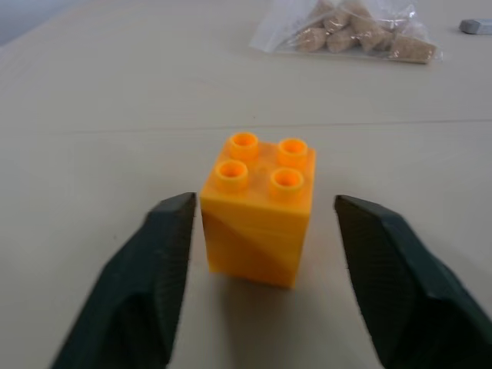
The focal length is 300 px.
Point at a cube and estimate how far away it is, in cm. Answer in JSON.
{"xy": [258, 216], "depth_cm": 9.0}
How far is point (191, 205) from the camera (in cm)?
9.2
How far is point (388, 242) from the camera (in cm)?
6.9
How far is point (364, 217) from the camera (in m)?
0.083
